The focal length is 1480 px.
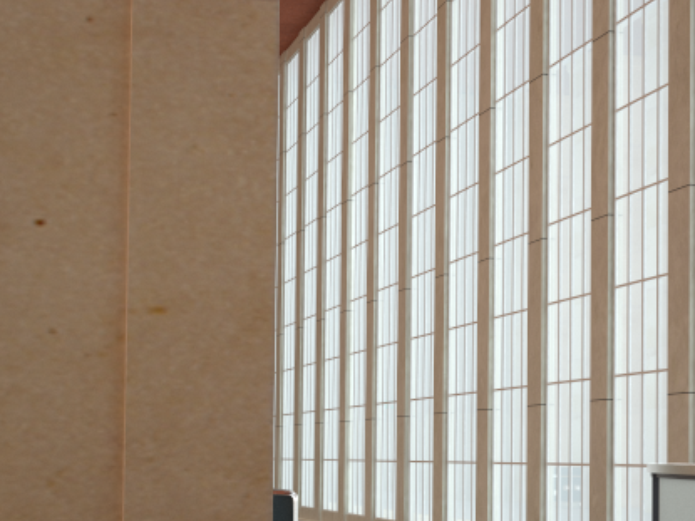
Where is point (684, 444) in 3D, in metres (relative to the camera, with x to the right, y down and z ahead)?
(5.66, 3.08, 24.54)

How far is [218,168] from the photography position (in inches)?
219

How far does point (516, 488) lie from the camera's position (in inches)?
1272

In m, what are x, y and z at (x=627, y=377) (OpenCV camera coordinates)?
(5.17, 2.16, 27.12)

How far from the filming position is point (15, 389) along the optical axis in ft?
17.4

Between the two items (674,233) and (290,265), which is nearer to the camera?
(674,233)

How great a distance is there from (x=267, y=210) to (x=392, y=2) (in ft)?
128

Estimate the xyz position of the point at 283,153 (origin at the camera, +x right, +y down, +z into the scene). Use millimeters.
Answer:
(-2411, -4050, 57432)

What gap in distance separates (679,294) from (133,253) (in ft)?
67.7

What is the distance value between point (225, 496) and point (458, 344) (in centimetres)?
3144

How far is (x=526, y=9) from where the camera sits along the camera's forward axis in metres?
33.3

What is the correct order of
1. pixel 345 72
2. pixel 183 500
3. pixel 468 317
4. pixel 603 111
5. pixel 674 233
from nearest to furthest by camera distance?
pixel 183 500
pixel 674 233
pixel 603 111
pixel 468 317
pixel 345 72

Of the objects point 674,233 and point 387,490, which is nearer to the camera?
point 674,233

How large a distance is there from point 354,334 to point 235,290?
40.9 metres

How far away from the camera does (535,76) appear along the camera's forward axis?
32167 mm

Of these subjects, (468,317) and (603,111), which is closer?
(603,111)

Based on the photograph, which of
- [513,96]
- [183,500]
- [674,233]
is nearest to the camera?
[183,500]

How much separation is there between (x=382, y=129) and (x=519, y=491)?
607 inches

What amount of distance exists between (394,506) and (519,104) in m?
13.3

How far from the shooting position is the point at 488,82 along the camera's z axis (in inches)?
1381

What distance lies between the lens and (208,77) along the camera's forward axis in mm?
5605

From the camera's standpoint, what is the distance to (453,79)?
38134 millimetres

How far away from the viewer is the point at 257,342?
5524mm
